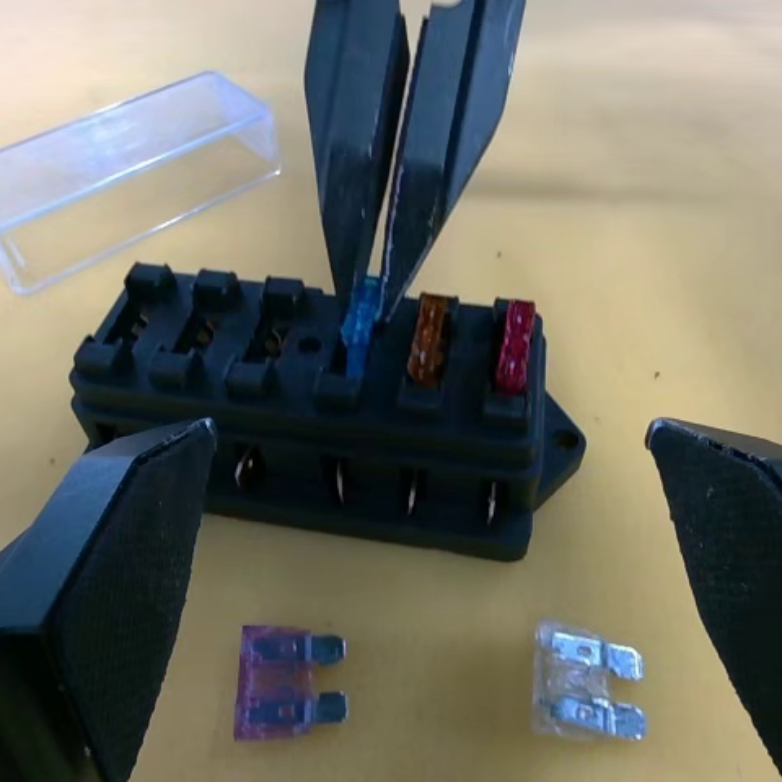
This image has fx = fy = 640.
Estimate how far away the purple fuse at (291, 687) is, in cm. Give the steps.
True span ≈ 1.8 cm
Opposite edges: (291, 628), (291, 735)
Span in the image = 735 - 628 = 107 px
Distance = focal length * true span / span in the image = 640 * 1.8 / 107 = 10.8 cm
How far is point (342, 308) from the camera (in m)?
0.13
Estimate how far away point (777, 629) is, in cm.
7.1
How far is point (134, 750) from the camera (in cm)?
7.2
